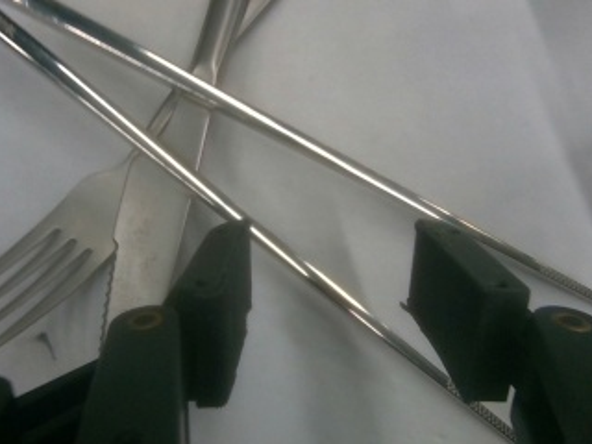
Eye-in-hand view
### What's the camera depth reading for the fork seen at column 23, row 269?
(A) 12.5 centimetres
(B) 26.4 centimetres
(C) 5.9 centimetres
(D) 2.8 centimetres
(A)

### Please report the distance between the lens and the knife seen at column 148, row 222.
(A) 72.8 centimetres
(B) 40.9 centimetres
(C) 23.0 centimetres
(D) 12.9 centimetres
(D)

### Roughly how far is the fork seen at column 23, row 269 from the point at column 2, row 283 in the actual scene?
0.8 centimetres

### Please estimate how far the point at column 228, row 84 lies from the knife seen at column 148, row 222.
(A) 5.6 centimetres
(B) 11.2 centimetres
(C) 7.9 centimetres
(A)

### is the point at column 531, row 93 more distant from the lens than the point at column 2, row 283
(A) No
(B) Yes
(B)

